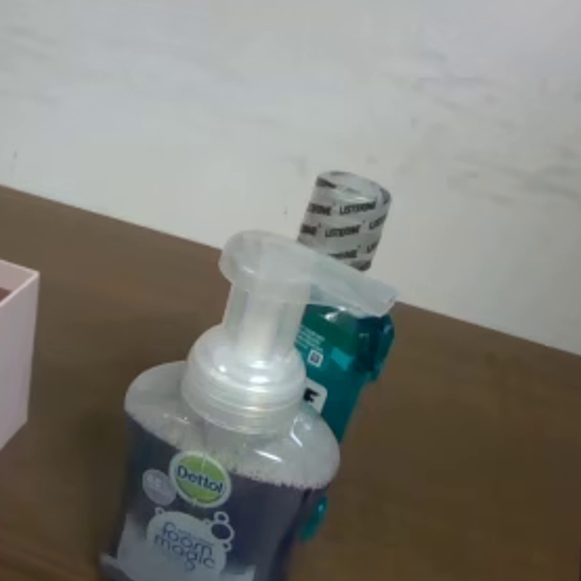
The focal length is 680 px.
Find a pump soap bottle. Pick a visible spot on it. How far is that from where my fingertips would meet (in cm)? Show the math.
Where the fingertips would meet: at (202, 568), depth ≈ 9.5 cm
Pump soap bottle: at (235, 454), depth ≈ 23.7 cm
Ahead = object depth − fingertip depth = 23.7 − 9.5 = 14.2 cm
Right of the fingertips ≈ 1.1 cm
Down from the fingertips ≈ 1.2 cm
Total distance = √(ahead² + right² + down²) = √(14.2² + 1.1² + 1.2²) = 14.3 cm
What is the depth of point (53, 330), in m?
0.46
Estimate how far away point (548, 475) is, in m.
0.44
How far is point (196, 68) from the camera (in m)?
0.58
